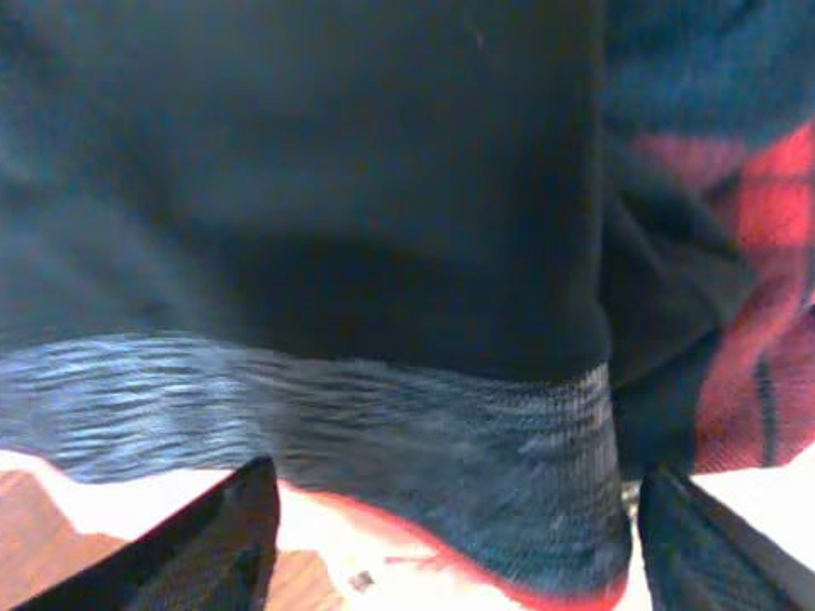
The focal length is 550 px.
the cloth seen at (291, 262) fingertip range = 5 centimeters
